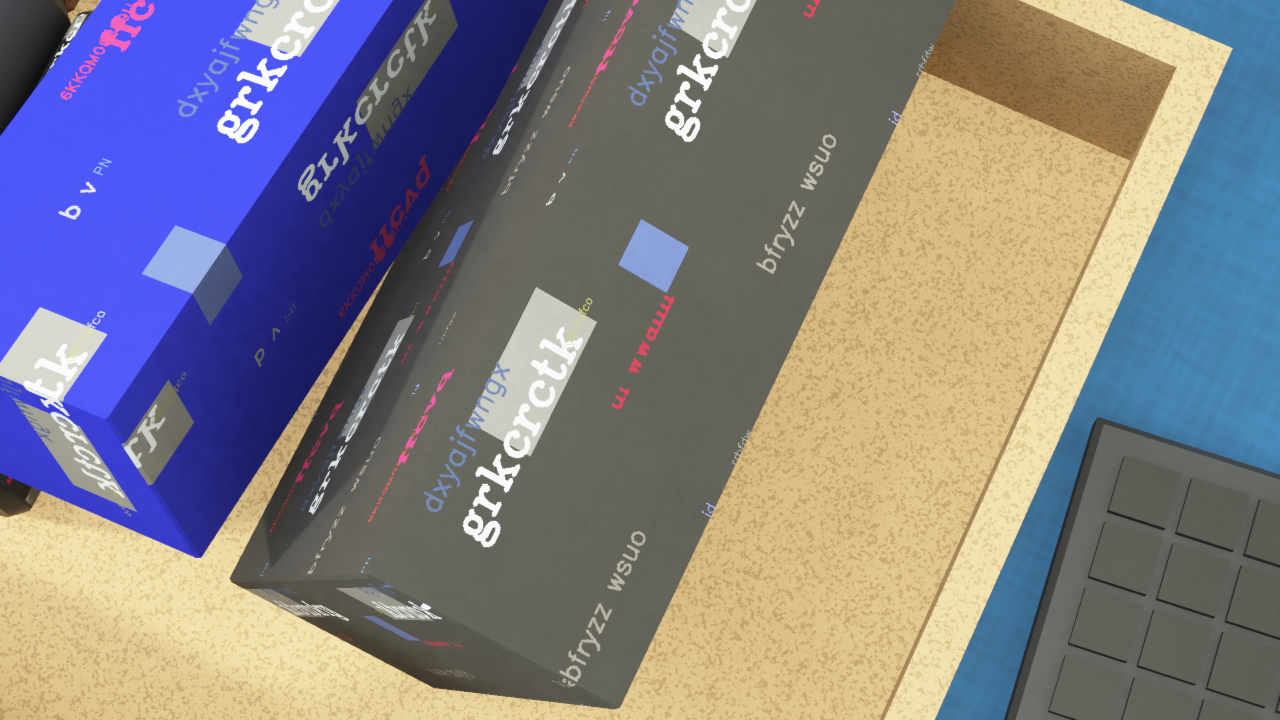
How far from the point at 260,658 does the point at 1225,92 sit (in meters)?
0.32

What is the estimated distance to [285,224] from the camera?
2.090ft

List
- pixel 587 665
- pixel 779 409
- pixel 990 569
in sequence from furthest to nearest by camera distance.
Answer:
pixel 779 409 → pixel 990 569 → pixel 587 665

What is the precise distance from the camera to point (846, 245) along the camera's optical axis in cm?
75.4

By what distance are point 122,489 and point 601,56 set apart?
0.15 metres

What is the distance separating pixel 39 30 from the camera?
727 mm

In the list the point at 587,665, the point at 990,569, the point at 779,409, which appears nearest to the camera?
the point at 587,665

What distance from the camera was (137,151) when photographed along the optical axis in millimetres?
635

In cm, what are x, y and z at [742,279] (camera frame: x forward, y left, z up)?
(60.3, -2.3, 1.8)

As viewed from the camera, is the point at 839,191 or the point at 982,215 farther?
the point at 982,215

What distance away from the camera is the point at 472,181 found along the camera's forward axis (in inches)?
27.02

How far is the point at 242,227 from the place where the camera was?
620 millimetres

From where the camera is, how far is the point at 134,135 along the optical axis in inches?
25.11

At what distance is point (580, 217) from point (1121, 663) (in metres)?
0.22

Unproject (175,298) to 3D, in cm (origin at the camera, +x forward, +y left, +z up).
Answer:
(61.0, 10.6, 1.4)

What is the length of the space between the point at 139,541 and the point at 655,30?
0.23 m

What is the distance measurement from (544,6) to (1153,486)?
209 millimetres

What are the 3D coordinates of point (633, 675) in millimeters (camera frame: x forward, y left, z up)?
(586, 1, -69)

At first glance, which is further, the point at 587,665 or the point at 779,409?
the point at 779,409

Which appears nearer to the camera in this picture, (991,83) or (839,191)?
(839,191)

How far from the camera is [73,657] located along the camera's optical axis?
0.72 m

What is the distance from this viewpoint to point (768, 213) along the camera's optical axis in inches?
23.88

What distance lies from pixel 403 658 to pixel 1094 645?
183 millimetres
